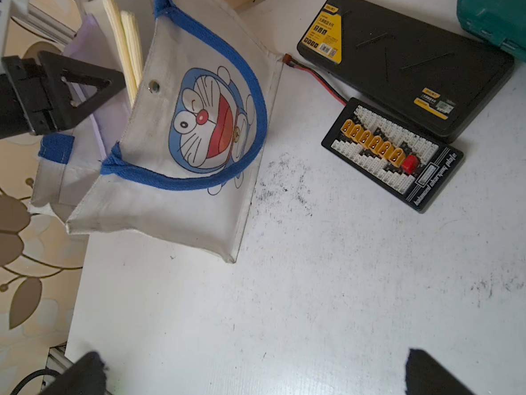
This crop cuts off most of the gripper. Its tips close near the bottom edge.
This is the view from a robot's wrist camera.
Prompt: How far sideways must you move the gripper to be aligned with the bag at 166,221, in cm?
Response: Left 10.5 cm

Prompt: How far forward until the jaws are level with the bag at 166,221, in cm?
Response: 25.5 cm

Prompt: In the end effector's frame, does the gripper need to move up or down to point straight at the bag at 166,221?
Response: Down

